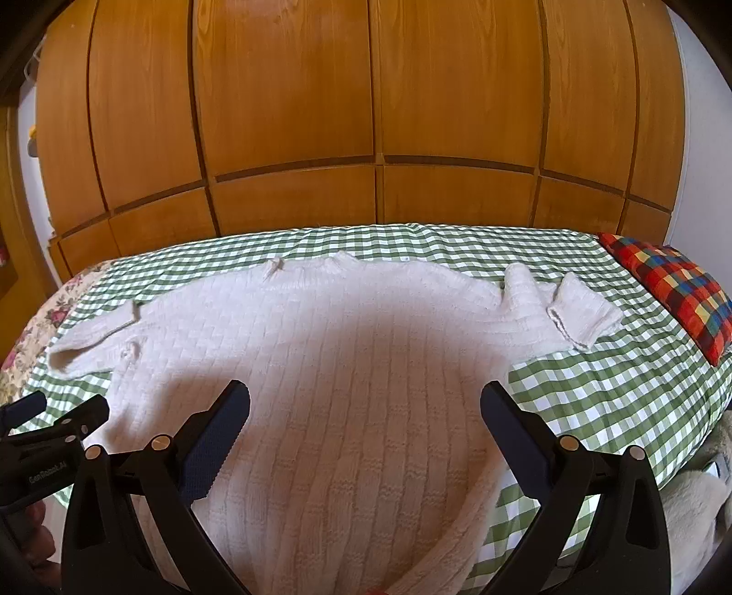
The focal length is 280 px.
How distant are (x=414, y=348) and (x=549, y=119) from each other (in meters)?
0.64

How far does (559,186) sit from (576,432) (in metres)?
0.64

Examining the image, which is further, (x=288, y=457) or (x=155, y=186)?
(x=155, y=186)

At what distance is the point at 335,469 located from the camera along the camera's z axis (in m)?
0.18

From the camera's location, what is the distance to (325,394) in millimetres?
244

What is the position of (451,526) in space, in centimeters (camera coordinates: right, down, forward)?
(5.8, 15.1, 14.3)

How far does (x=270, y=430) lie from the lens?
21.3cm

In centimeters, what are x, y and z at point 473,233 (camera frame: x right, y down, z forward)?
(21.2, -14.3, 52.3)

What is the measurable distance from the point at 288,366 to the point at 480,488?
21.0cm

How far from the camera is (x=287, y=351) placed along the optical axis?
0.962 ft

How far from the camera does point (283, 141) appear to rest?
1.639ft

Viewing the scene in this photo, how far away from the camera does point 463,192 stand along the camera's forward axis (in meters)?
0.58

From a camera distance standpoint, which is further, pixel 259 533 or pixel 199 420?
pixel 259 533

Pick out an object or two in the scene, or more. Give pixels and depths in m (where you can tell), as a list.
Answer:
- sweater (343,356): 0.283 m
- bedspread (616,394)

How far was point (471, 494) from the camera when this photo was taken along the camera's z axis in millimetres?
151

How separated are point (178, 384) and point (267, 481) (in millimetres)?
163

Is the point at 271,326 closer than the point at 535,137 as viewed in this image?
Yes

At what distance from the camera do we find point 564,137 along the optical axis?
473 mm
